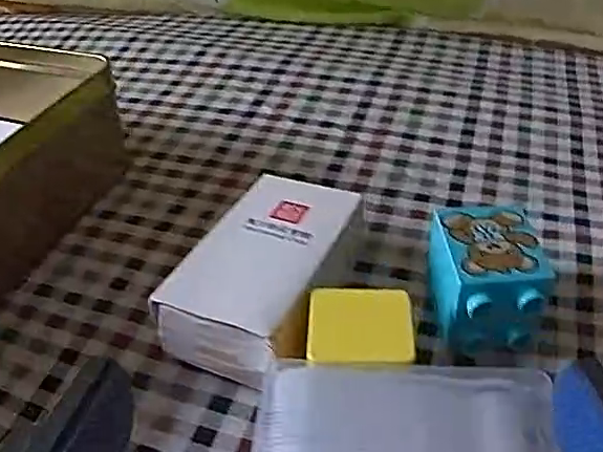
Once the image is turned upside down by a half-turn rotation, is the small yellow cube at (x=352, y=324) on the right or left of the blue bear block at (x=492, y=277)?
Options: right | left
right
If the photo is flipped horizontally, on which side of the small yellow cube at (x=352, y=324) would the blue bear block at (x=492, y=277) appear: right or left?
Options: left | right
left
